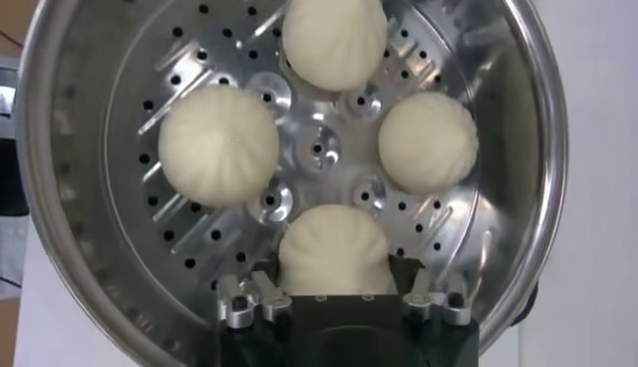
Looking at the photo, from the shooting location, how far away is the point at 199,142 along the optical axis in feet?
0.601

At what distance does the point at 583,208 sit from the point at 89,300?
0.548 m

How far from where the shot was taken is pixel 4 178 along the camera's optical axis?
681 mm

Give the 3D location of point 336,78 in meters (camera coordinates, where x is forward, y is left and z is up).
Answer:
(0.228, -0.010, 0.077)

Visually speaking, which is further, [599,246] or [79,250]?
[599,246]

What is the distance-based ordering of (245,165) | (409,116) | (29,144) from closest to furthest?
(29,144) → (245,165) → (409,116)

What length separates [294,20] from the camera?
0.724 ft

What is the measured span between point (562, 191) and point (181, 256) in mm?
249

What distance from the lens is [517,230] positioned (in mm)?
219

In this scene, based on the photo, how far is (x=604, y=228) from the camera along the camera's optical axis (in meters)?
0.449

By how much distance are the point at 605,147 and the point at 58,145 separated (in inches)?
23.40

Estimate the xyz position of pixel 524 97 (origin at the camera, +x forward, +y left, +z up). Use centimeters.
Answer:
(22.0, -13.7, 6.2)

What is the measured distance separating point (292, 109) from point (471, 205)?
0.161 metres

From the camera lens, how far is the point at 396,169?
241mm

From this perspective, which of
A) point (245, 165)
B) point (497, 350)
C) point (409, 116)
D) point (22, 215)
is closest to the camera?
point (245, 165)

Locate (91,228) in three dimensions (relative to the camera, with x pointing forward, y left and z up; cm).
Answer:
(17.1, 12.1, -2.1)

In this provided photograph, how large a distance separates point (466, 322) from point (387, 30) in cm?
21.6

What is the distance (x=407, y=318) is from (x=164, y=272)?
0.155 m

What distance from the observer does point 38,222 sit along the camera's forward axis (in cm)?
14.0

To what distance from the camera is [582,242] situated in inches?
17.44

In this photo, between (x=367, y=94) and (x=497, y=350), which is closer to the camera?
(x=367, y=94)

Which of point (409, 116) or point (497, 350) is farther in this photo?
point (497, 350)

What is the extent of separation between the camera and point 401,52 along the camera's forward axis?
260mm
